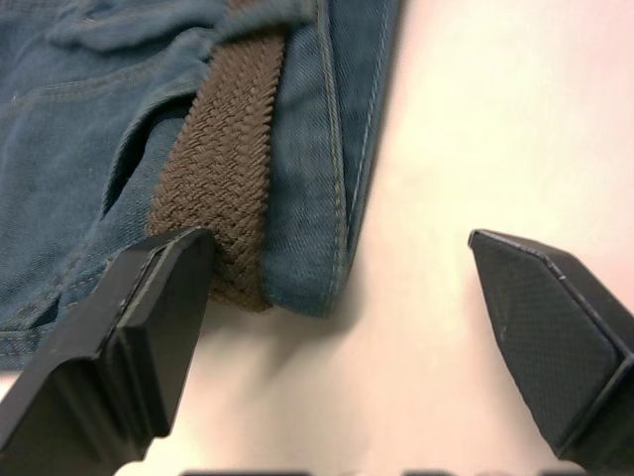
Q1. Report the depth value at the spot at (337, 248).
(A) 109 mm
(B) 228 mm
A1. A

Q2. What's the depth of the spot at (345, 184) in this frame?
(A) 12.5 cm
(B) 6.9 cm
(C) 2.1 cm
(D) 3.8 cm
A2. A

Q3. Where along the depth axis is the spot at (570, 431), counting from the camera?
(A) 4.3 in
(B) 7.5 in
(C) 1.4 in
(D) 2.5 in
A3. D

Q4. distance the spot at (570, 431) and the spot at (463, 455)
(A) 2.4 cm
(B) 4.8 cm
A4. B

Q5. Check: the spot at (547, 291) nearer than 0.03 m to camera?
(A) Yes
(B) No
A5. B

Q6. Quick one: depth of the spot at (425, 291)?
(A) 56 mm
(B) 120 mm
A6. B

